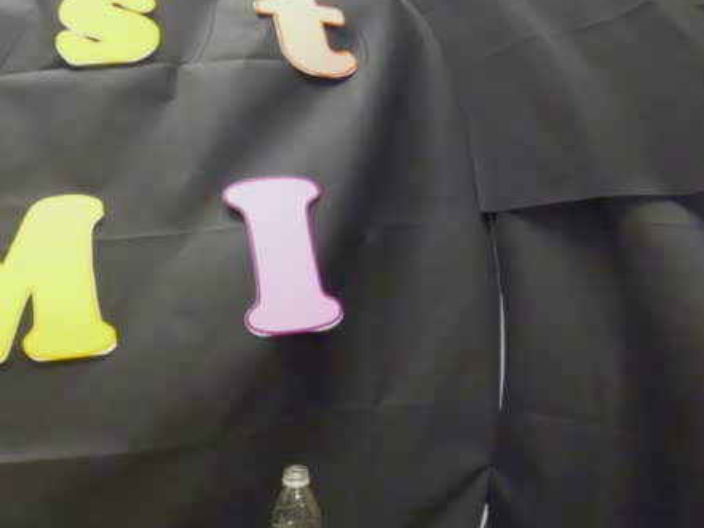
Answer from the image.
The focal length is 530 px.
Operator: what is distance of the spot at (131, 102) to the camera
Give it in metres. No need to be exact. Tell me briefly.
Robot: Roughly 0.86 meters from the viewpoint.
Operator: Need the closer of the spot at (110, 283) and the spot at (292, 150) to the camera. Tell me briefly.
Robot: Looks like the spot at (110, 283).
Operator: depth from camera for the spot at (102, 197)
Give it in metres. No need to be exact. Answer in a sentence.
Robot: It's roughly 0.79 meters from the lens.
